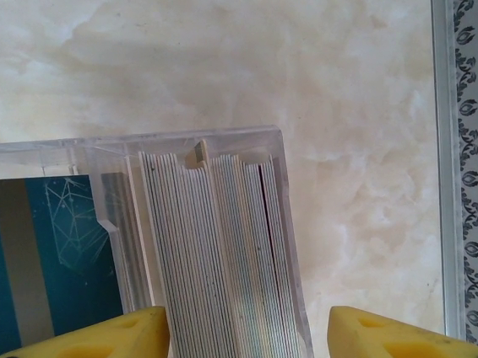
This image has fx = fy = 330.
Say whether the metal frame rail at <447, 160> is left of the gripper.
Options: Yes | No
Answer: No
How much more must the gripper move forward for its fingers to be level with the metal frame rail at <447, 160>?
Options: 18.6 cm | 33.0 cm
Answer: 18.6 cm
